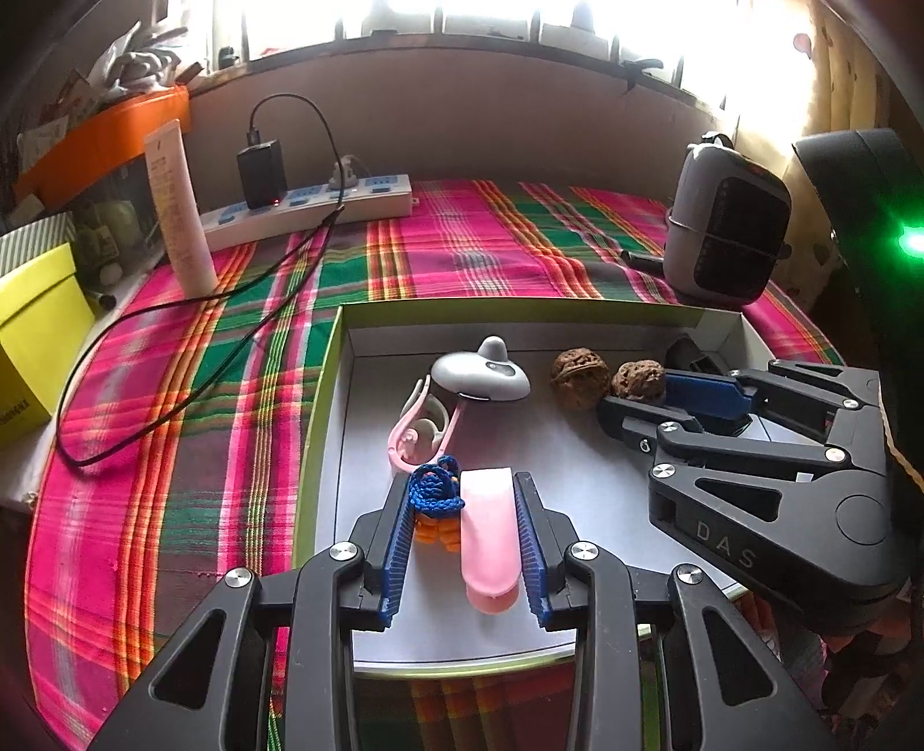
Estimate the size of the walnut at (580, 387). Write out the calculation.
True size ~ 2.8 cm
Edge pixels: (580, 348), (580, 409)
Size in the image = 409 - 348 = 61 px
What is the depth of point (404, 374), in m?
0.17
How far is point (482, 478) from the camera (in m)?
0.11
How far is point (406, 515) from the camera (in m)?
0.10
